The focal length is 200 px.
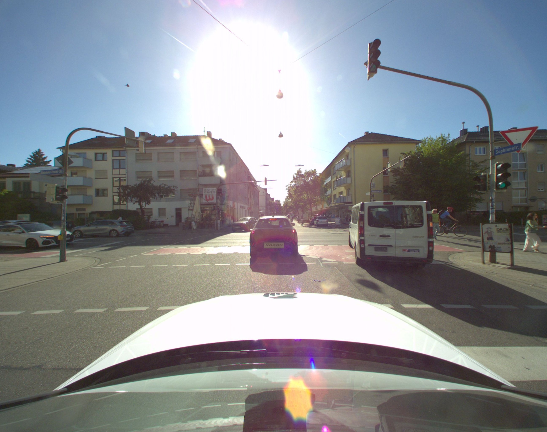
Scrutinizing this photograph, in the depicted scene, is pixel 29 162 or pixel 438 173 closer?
pixel 438 173

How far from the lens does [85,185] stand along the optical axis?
100 ft

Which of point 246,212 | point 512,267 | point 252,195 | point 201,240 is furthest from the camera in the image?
point 252,195

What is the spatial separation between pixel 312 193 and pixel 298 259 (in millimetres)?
30704

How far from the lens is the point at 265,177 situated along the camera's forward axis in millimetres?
23796

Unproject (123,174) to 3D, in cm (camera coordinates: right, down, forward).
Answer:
(-2365, -620, 3157)

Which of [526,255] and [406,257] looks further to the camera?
[526,255]

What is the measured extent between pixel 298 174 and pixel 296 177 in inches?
39.2

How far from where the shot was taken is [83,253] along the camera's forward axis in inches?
388

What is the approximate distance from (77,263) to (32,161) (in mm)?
95654

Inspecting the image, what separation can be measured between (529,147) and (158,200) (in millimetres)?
55640

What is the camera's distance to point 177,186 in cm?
3110

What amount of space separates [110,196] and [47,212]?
9977 millimetres

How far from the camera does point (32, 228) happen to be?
12.6 m

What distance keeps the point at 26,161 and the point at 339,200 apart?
321ft

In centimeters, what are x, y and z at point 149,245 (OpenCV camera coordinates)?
(-726, 172, 1164)

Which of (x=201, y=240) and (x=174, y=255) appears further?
(x=201, y=240)

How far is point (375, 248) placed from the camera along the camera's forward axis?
557cm

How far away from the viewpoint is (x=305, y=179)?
134ft

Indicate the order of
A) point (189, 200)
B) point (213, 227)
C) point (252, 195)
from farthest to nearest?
point (252, 195) > point (189, 200) > point (213, 227)

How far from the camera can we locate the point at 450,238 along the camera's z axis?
12.4m

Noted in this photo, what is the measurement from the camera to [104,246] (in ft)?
38.5

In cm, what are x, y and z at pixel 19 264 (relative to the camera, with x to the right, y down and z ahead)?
(-961, 182, 762)
